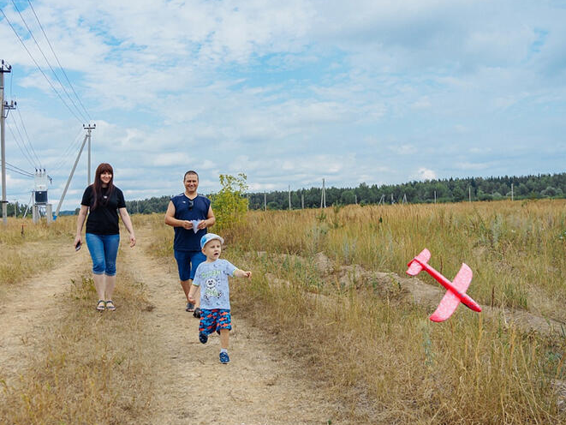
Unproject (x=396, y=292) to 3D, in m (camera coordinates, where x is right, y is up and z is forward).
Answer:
(1.63, -1.15, 6.80)

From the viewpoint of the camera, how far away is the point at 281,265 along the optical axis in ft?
28.6

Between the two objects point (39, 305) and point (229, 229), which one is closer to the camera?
point (39, 305)

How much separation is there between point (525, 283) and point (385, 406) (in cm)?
429

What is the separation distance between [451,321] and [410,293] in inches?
89.2

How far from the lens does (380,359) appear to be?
171 inches

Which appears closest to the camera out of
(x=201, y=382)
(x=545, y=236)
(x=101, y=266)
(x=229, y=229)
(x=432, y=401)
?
(x=432, y=401)

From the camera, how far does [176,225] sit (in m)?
6.62

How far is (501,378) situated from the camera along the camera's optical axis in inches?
127

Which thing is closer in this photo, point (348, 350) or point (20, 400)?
point (20, 400)

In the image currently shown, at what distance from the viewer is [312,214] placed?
14511mm

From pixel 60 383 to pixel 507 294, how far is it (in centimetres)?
546

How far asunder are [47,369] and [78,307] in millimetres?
2792

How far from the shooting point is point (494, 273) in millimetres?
7156

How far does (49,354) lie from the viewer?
4.65m

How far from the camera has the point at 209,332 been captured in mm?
5254

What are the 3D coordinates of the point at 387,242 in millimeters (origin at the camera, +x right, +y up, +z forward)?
(2040, -597, 9299)

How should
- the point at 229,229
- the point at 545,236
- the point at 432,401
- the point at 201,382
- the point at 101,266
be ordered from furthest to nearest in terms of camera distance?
1. the point at 229,229
2. the point at 545,236
3. the point at 101,266
4. the point at 201,382
5. the point at 432,401

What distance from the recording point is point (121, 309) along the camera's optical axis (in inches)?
274

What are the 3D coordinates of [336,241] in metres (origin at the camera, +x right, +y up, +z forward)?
(1.13, -0.61, 10.00)

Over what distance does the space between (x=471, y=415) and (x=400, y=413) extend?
0.58 metres

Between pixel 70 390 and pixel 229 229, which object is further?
pixel 229 229

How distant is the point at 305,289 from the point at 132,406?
3.51 meters
